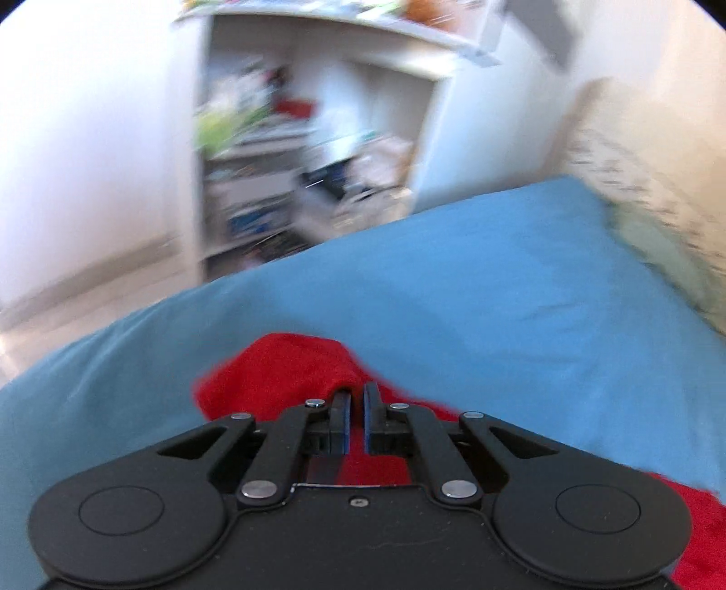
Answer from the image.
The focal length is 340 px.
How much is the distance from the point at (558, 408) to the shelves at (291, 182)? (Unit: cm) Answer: around 81.5 centimeters
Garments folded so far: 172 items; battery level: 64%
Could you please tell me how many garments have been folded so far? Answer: 172 items
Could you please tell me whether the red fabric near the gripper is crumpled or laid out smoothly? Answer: Crumpled
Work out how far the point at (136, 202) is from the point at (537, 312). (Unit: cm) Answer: around 94.6 centimeters
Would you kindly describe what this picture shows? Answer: A black gripper is positioned over red fabric on a blue-covered bed, with a cluttered white shelving unit in the background.
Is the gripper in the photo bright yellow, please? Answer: No, it's black.
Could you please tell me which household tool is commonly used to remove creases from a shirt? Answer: An iron
